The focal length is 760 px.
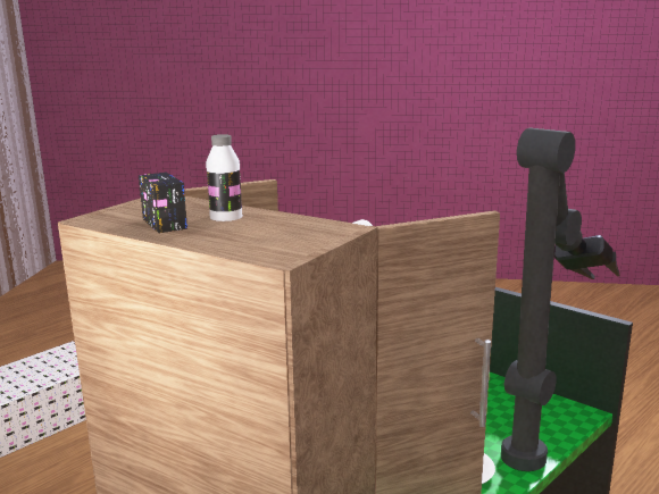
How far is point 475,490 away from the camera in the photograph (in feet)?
4.504

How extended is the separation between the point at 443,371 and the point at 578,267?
51.7 centimetres

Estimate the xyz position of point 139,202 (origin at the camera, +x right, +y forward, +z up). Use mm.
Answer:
(-329, 1311, 76)

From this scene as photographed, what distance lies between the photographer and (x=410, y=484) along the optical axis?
4.293ft

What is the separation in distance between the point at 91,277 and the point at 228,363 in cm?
28.4

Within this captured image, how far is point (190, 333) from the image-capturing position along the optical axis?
1.093m

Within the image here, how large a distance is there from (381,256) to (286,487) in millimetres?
369

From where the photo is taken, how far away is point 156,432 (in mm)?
1201

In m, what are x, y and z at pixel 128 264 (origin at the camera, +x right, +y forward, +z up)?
(-0.299, 1.125, -0.026)

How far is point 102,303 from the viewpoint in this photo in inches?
46.67

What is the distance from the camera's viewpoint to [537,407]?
1.490 meters

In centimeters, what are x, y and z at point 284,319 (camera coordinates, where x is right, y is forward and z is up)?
(-5.9, 98.6, -9.5)

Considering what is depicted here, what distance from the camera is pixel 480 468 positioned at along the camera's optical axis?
4.467 ft

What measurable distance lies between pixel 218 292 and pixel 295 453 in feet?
0.821

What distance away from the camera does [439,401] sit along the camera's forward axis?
1280 mm

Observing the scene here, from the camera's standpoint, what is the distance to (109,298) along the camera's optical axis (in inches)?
46.15
